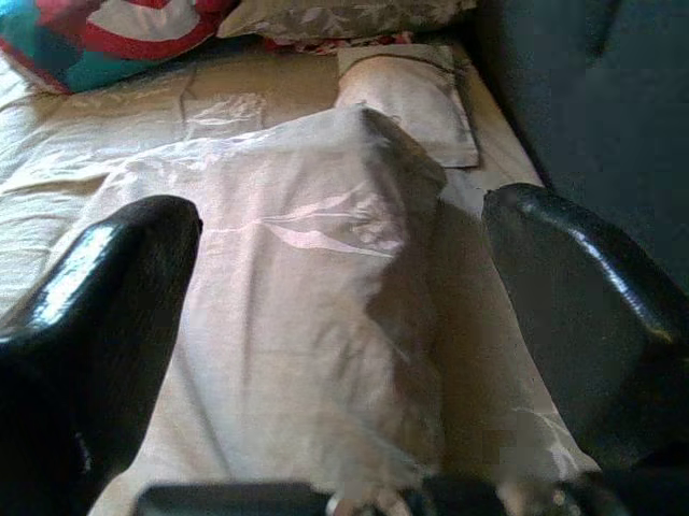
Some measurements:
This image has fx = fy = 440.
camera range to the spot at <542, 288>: 79 mm.
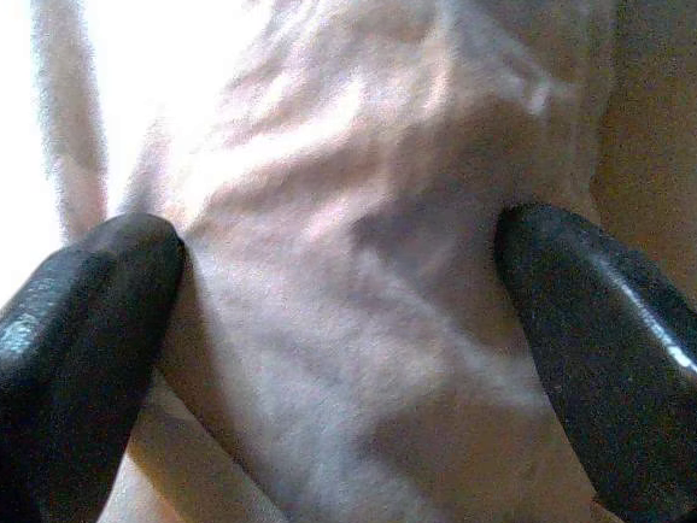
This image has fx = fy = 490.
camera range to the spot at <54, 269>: 64 mm.
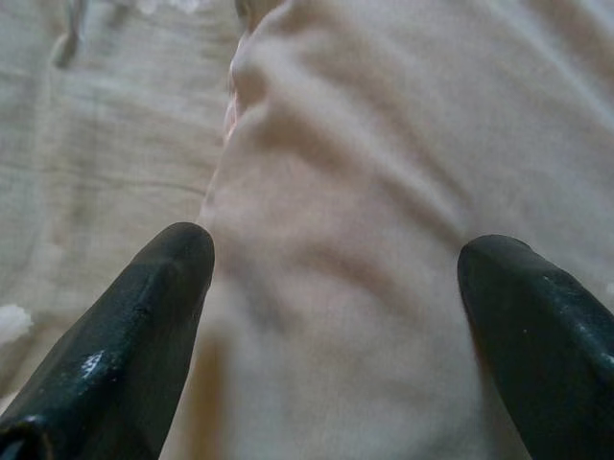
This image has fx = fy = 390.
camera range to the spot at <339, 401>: 94 mm.
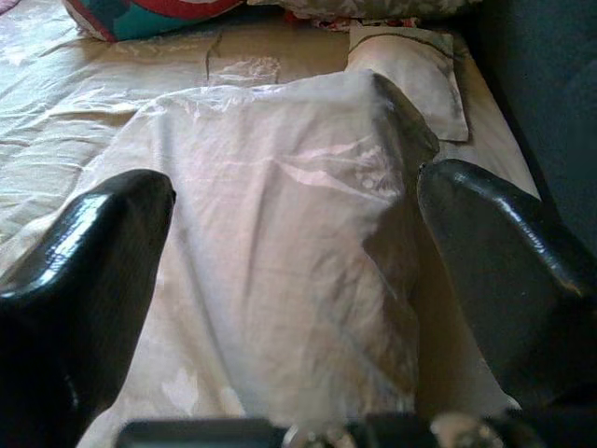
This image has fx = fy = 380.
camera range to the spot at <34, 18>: 985 mm.
